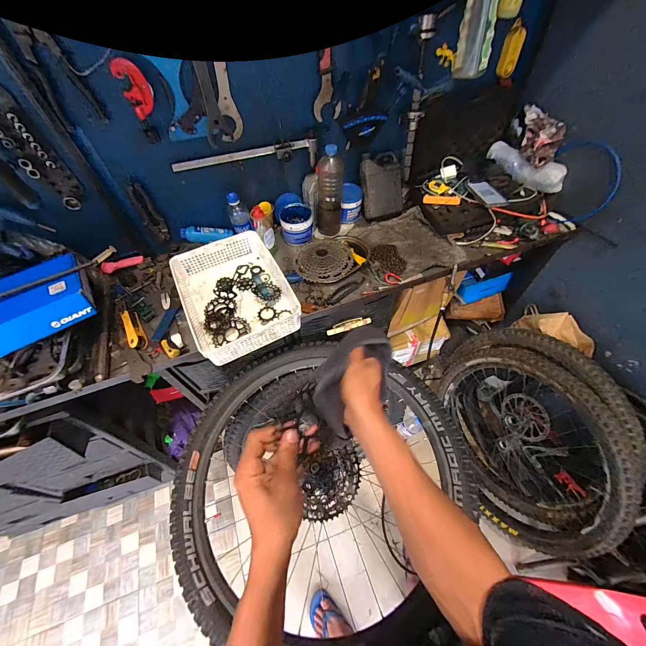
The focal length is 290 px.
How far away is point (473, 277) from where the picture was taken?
3.786 ft

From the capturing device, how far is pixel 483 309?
126.6 centimetres

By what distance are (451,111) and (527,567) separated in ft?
5.232

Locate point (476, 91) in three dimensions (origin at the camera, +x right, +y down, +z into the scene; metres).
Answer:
(0.469, -0.704, 0.897)

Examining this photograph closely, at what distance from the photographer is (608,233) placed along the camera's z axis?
0.846 meters

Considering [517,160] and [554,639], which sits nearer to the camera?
[554,639]

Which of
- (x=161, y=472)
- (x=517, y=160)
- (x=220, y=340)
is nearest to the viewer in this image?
(x=220, y=340)

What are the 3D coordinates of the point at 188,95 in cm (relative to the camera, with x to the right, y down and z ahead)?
(-30.3, -51.5, 66.6)

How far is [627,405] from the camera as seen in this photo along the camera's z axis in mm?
822

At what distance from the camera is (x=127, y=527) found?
1252 millimetres

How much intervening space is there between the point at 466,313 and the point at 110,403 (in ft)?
4.502

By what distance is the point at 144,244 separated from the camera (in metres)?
0.901

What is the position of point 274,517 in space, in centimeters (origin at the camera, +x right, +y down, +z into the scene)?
(-5.1, 20.3, 30.7)

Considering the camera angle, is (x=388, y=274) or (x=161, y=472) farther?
(x=161, y=472)

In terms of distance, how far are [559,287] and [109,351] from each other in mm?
1434

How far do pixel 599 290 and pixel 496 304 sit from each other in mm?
350

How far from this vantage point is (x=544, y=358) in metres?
0.938

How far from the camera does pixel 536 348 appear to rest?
97.6cm

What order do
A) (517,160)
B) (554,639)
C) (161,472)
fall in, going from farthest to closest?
(161,472) > (517,160) > (554,639)

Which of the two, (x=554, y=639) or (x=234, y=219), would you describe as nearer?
(x=554, y=639)

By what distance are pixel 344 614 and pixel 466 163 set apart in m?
1.627

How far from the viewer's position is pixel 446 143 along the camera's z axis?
95.5 centimetres

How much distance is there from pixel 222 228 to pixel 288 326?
437mm
